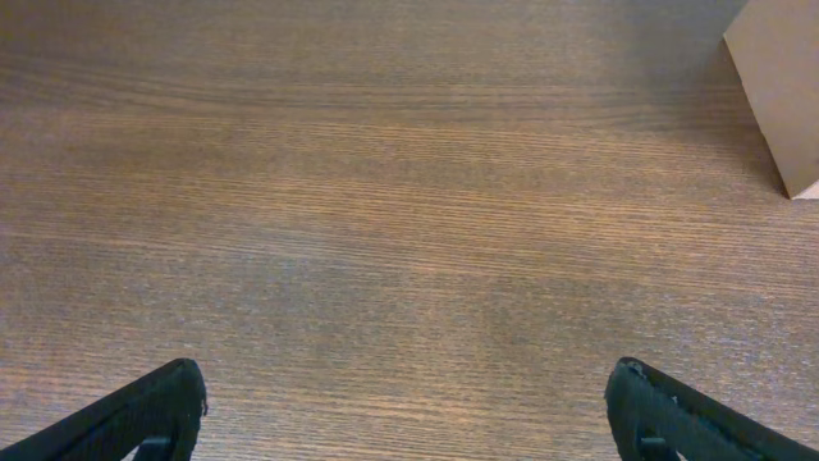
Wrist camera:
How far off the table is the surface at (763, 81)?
It's 0.017 m up.
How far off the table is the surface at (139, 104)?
Its height is 0.000 m.
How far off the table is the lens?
It's 0.201 m up.
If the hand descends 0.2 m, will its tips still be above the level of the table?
No
